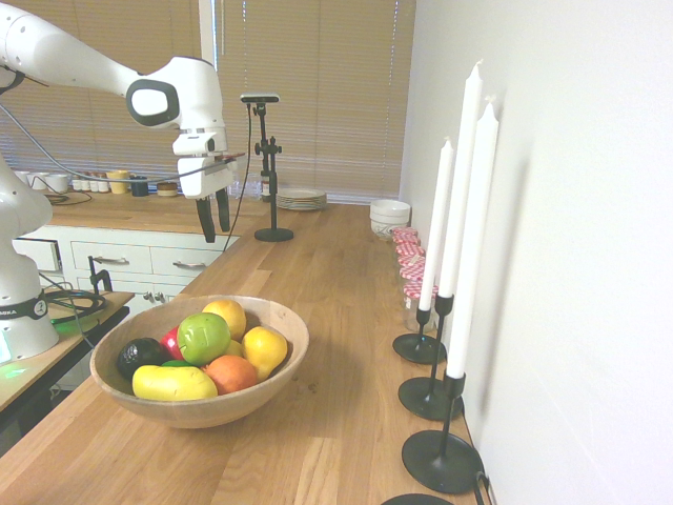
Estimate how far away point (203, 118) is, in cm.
77.6
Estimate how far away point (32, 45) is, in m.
0.745
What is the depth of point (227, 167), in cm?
89.8
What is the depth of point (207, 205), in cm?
80.2
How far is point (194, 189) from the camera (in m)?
0.753
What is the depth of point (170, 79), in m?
0.758
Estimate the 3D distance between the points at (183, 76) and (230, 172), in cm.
22.2
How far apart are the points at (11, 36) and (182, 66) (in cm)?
30.8
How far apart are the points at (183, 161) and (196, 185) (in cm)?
4.9
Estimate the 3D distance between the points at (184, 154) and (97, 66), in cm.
30.0
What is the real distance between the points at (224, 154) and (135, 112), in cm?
18.4
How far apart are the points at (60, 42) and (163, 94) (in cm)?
22.3
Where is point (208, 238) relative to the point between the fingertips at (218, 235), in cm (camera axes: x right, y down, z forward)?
-0.6, 0.8, -4.7
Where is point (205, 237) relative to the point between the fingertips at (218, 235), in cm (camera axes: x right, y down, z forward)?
-1.2, 0.6, -4.8
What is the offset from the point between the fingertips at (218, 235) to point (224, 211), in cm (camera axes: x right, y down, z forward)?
0.7, -5.2, 2.6
